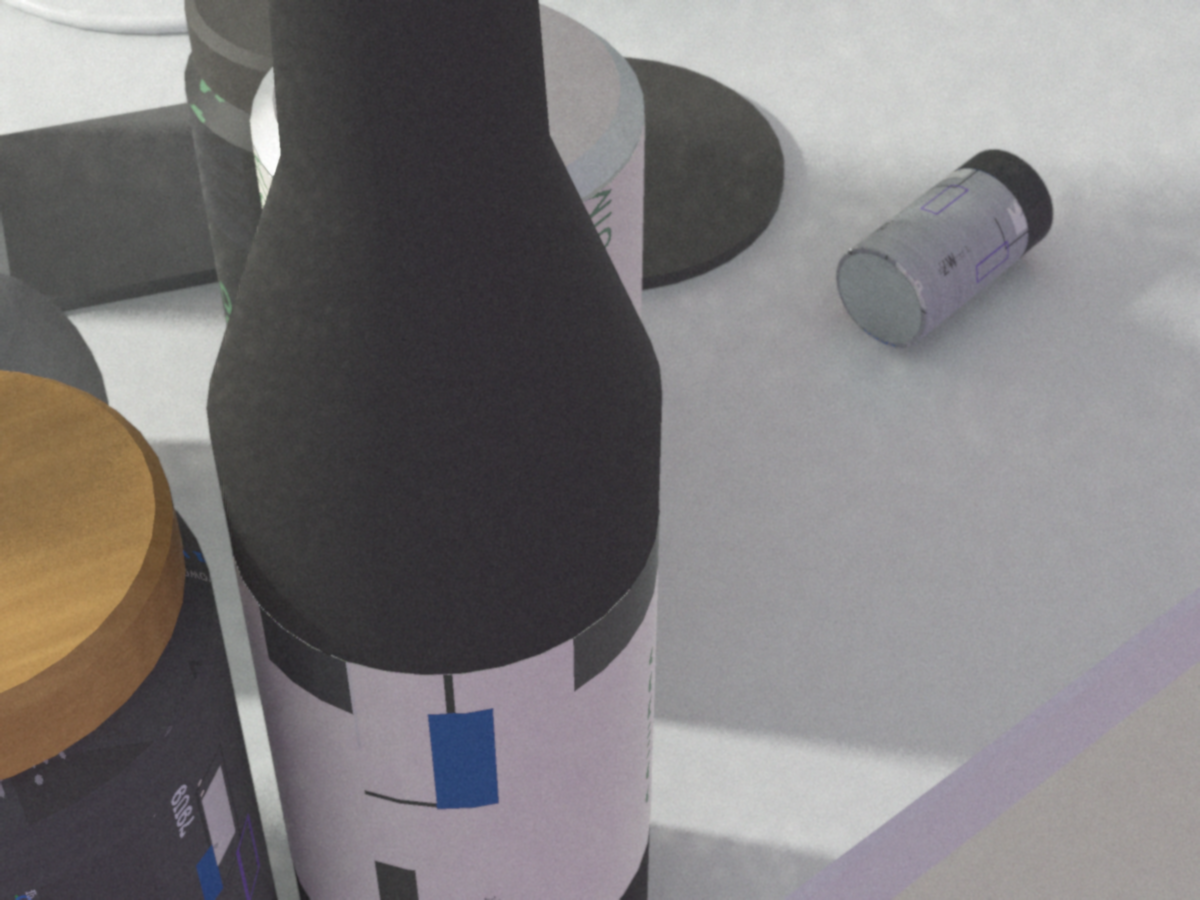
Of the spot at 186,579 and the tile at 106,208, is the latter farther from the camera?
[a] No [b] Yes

[b] Yes

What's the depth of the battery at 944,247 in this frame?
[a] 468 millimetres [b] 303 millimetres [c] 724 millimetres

[a] 468 millimetres

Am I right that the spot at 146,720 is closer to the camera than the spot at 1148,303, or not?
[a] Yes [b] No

[a] Yes

